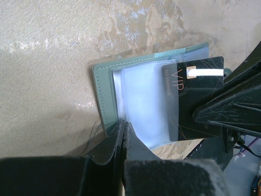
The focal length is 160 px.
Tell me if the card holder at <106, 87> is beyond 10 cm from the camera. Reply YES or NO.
YES
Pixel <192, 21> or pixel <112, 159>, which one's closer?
Pixel <112, 159>
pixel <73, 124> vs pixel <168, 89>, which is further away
Pixel <168, 89>
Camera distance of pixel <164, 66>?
15.5 cm
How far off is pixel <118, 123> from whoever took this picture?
13.7 cm
